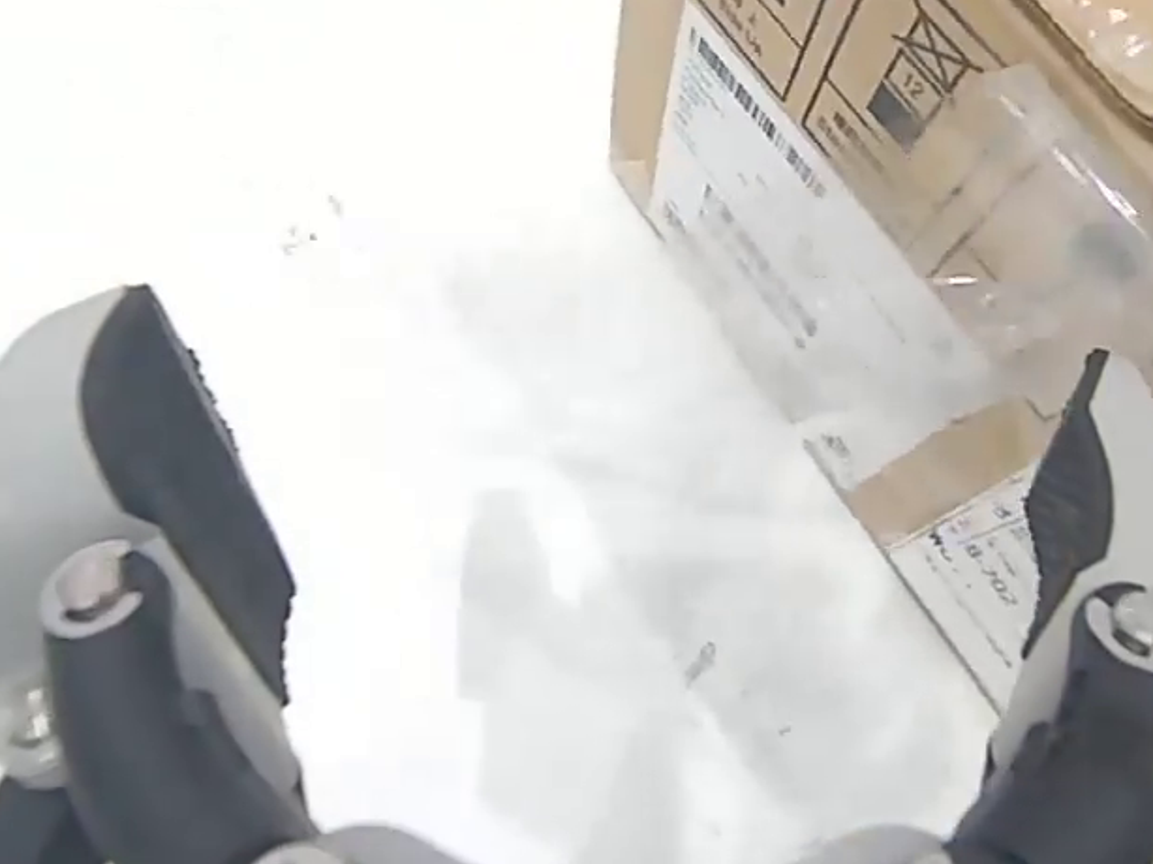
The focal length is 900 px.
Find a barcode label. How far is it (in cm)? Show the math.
Pixel: (699, 42)
Edges: (692, 33), (820, 190)
Size in the image = √((820 - 692)² + (190 - 33)²) = 203 px
Real size ≈ 4.7 cm
Distance from the camera = focal length × real size / size in the image = 900 × 4.7 / 203 = 20.8 cm
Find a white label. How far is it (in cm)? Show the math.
Pixel: (849, 339)
Edges: (664, 103), (923, 437)
Size in the image = √((923 - 664)² + (437 - 103)²) = 423 px
Real size ≈ 10.5 cm
Distance from the camera = focal length × real size / size in the image = 900 × 10.5 / 423 = 22.3 cm
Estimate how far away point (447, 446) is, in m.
0.253
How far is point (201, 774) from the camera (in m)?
0.071
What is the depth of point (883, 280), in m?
0.188
